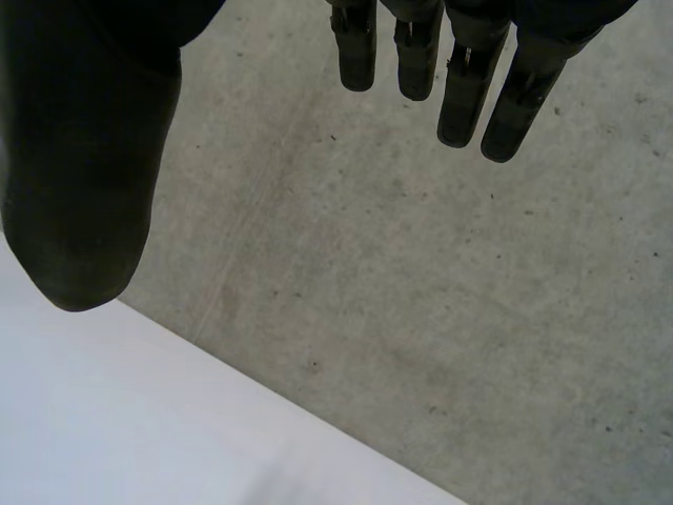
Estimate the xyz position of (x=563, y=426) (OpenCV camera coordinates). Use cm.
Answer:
(34.3, 26.5, 61.2)

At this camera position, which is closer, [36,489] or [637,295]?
[36,489]

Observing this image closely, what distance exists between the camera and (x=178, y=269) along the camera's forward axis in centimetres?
73.1

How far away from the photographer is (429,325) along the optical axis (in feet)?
2.127

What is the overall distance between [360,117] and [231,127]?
0.219 m

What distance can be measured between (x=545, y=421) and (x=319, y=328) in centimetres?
37.1

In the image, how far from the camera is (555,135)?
1.971 feet

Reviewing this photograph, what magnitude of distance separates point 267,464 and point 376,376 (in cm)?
22.0

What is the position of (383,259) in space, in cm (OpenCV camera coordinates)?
(8.0, 1.6, 65.9)

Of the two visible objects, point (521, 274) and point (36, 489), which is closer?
point (36, 489)

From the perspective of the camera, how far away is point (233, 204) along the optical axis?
706mm

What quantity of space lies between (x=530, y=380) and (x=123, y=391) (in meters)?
0.575

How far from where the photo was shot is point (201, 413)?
1.837ft

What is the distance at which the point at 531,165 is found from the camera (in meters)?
0.610

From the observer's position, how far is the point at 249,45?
2.258 ft

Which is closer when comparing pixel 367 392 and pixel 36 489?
pixel 36 489

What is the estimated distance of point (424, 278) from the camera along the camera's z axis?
0.647 meters

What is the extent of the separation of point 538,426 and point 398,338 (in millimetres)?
246

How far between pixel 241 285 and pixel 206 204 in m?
0.152

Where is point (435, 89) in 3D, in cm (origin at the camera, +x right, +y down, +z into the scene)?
(15.8, -24.3, 63.2)

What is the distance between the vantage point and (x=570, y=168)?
1.965 feet
